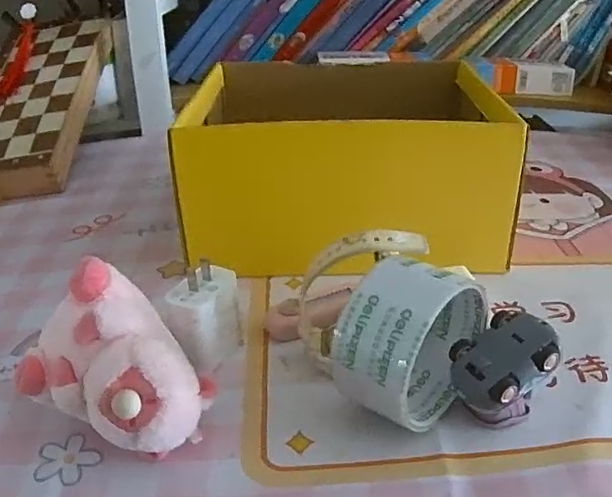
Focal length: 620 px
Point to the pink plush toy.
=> 124,364
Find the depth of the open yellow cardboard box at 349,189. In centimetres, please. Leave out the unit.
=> 42
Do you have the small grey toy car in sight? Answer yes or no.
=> yes
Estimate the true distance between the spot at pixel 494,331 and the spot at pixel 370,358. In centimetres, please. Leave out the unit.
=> 8
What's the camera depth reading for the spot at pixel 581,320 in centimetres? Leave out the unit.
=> 40
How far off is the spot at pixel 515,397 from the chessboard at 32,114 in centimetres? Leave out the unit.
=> 59
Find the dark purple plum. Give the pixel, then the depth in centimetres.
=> not in the image
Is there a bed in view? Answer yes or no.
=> no
